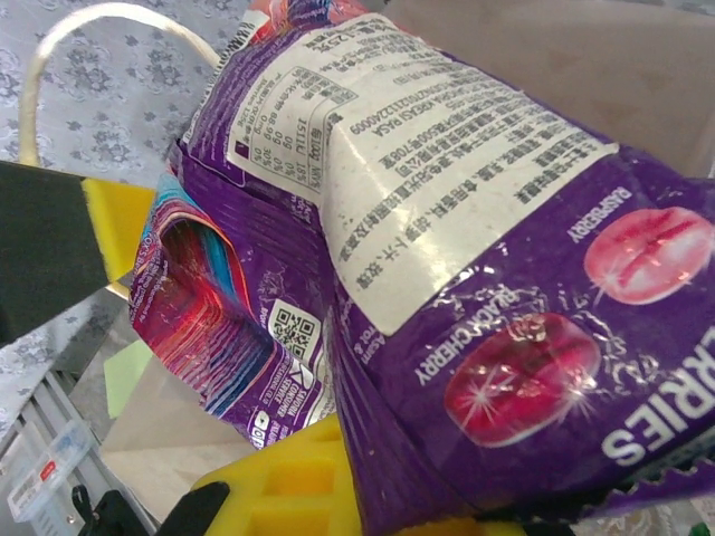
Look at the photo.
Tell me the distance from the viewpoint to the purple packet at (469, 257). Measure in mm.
54mm

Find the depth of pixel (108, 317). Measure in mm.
631mm

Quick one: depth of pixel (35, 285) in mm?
134mm

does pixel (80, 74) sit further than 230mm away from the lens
yes

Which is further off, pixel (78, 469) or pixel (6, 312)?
pixel (78, 469)

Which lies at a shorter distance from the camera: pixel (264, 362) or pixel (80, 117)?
pixel (264, 362)

